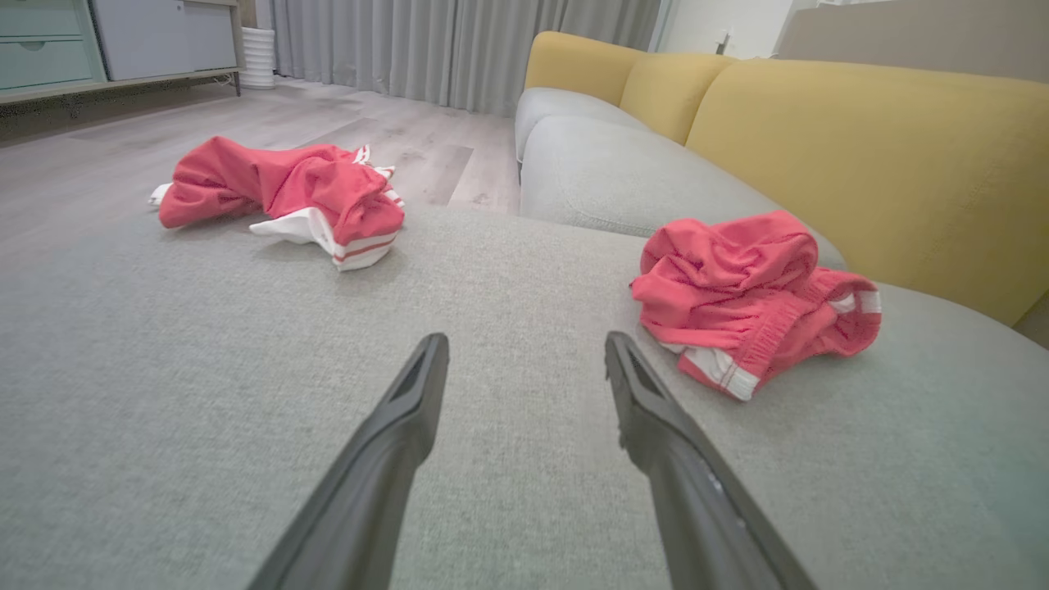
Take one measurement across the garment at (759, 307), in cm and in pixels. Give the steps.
Real span ≈ 10.6 cm
Edges: (723, 223), (786, 369)
Span in pixels = √((786 − 723)² + (369 − 223)²) = 159 px
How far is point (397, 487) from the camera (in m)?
0.07
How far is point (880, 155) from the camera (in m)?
0.72
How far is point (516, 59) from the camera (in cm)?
326.4
